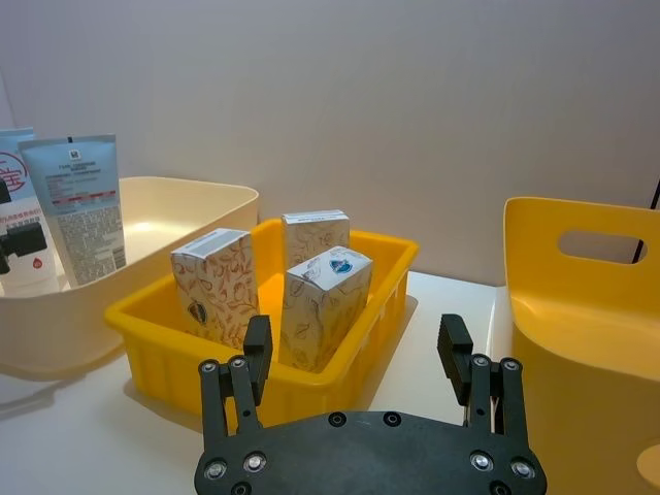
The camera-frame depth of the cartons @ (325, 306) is 26.6 centimetres.
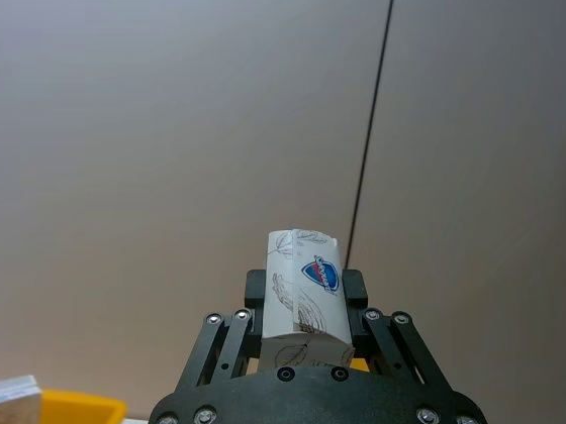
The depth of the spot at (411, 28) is 45.2 centimetres.
